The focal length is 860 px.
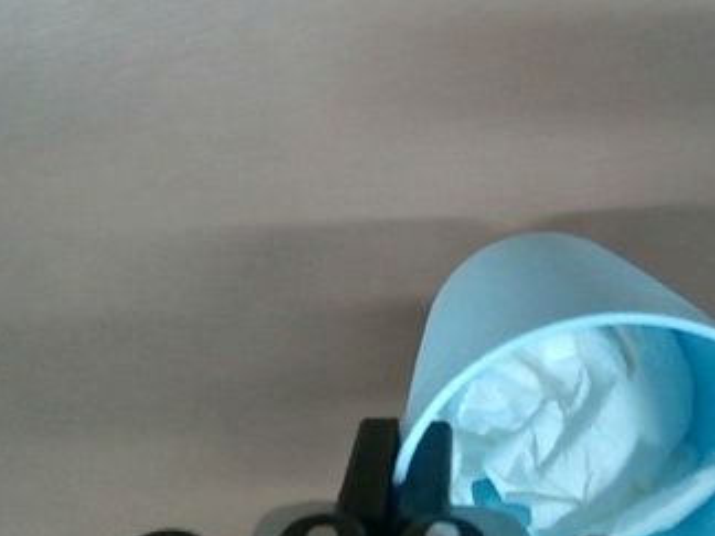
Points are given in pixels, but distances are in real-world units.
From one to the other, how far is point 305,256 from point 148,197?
4.6 centimetres

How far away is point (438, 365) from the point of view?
15.3 centimetres

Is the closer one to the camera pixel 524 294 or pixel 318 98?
pixel 524 294

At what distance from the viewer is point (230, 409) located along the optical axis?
26.0 centimetres

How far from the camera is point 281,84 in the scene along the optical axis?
0.230 metres

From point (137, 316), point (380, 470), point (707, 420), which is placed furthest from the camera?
point (137, 316)

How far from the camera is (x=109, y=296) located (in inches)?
9.95

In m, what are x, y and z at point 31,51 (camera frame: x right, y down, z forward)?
(-0.086, -0.058, 0.234)

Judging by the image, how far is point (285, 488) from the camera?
266mm

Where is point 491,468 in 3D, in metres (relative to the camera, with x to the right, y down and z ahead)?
(0.031, 0.046, 0.199)

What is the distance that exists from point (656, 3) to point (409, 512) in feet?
0.497

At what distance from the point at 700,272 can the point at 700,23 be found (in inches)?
2.76

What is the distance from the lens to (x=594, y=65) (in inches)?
8.70

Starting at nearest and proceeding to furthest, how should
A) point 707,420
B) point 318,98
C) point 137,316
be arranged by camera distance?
point 707,420 < point 318,98 < point 137,316

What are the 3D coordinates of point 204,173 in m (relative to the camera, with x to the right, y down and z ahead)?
(-0.042, -0.026, 0.240)

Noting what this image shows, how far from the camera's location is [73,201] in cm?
24.5

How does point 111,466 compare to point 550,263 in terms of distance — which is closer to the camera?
point 550,263

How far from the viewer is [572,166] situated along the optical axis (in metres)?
0.230

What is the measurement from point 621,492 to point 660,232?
0.251 ft

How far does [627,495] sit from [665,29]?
0.119 m

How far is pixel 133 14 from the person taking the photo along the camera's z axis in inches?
8.99

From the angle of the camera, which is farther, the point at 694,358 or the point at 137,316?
the point at 137,316

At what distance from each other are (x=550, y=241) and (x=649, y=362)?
0.042 meters
